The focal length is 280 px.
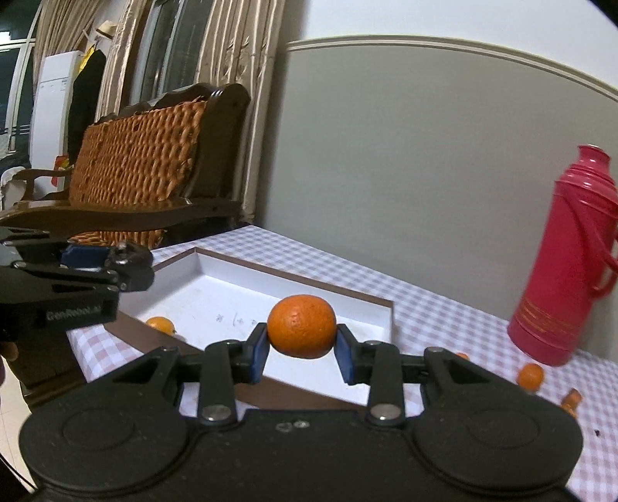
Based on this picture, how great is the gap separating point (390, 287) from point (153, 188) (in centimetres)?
70.4

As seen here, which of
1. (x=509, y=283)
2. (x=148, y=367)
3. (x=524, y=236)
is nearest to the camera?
(x=148, y=367)

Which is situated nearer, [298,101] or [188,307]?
[188,307]

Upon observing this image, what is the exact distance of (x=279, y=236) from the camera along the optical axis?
0.74 m

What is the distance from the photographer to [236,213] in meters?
0.78

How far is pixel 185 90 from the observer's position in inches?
31.90

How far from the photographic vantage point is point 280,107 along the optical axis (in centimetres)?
73.9

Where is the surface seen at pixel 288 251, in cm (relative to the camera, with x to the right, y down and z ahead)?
(-2.9, -2.1, 65.3)

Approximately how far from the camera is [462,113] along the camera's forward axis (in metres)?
0.47

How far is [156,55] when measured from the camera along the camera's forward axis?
146.7 cm

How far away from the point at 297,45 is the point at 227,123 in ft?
1.03

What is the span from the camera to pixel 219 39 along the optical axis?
703mm

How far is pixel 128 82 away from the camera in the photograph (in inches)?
57.35

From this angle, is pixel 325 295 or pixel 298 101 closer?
pixel 325 295

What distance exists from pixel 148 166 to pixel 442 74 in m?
0.87

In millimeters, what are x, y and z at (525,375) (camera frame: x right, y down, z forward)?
(303, 154, 276)

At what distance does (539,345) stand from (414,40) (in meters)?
0.68

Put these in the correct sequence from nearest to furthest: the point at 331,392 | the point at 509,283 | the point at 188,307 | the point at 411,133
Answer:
the point at 331,392 → the point at 188,307 → the point at 509,283 → the point at 411,133

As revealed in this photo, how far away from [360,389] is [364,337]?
101 mm

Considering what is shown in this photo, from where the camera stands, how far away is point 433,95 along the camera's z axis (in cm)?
49.9

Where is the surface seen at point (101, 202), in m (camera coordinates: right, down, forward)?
(-0.865, -0.251, 1.007)

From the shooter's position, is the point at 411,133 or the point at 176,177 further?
the point at 176,177

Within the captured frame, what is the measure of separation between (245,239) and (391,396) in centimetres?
65.7
